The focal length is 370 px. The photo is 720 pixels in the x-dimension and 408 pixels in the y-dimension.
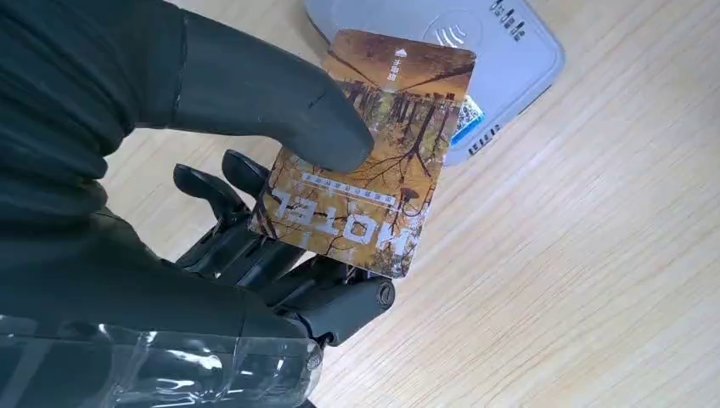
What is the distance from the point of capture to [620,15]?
0.670 ft

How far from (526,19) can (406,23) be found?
61 mm

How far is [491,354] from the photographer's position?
0.799ft

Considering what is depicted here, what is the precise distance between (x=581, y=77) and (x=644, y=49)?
0.04 metres

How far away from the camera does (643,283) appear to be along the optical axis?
0.24 metres

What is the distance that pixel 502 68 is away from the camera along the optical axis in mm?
188

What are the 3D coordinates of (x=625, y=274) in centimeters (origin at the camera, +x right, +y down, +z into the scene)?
(17.2, 4.4, 23.7)

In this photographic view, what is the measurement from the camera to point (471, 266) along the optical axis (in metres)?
0.23

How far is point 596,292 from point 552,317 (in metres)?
0.03

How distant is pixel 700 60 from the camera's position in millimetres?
211

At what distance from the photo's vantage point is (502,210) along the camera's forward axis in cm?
22.5

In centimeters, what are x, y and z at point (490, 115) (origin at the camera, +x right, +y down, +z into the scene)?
(6.8, -4.8, 19.2)

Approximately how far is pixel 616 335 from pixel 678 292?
0.05 m

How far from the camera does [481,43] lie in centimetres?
18.7

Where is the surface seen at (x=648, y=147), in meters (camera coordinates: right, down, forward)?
(0.174, -0.036, 0.221)

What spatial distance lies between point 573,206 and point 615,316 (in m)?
0.08

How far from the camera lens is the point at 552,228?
22.8cm

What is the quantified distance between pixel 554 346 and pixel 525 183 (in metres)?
0.11
